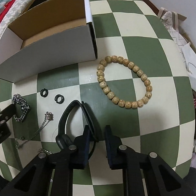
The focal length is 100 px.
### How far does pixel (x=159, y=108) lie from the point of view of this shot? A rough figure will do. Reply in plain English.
The camera depth at pixel (x=159, y=108) is 12 cm.

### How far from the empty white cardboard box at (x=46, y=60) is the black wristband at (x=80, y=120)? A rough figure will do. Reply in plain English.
A straight line from the black wristband at (x=80, y=120) to the empty white cardboard box at (x=46, y=60) would be 10 cm long.

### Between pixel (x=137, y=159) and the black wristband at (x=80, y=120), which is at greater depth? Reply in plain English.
Measured from the camera, the farther of pixel (x=137, y=159) and the black wristband at (x=80, y=120) is the black wristband at (x=80, y=120).

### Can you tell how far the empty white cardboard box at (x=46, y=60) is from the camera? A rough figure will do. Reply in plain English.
From where the picture was taken, the empty white cardboard box at (x=46, y=60) is about 12 cm away.

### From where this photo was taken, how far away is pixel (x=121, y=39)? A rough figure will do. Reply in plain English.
The distance between the lens and pixel (x=121, y=39) is 14 cm.

